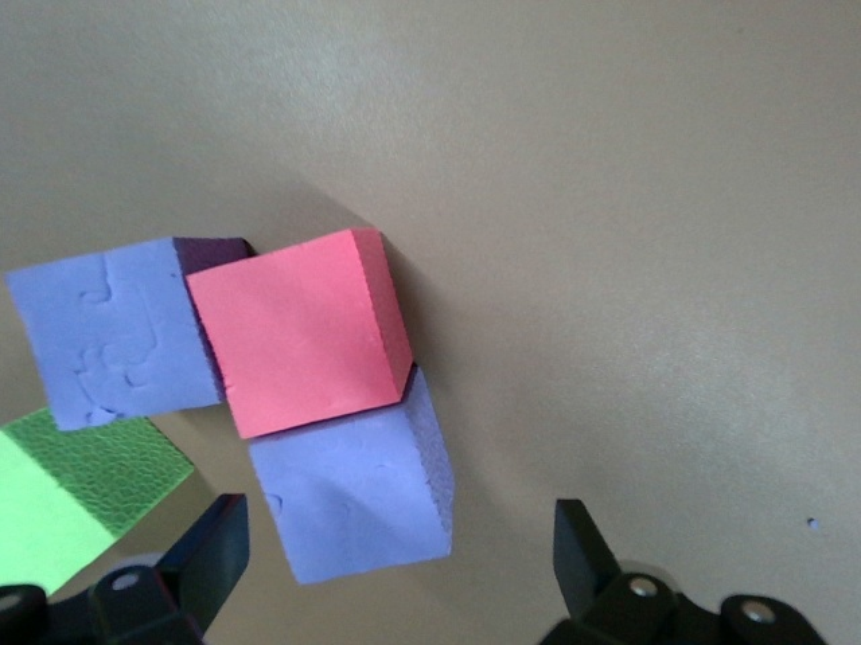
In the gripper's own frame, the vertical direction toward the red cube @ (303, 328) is up.
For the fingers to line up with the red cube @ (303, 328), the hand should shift 3.4 cm to the left.
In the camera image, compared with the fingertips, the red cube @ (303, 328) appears higher.
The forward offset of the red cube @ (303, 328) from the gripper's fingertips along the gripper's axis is 1.6 cm.
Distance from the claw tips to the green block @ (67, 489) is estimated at 12.9 cm.
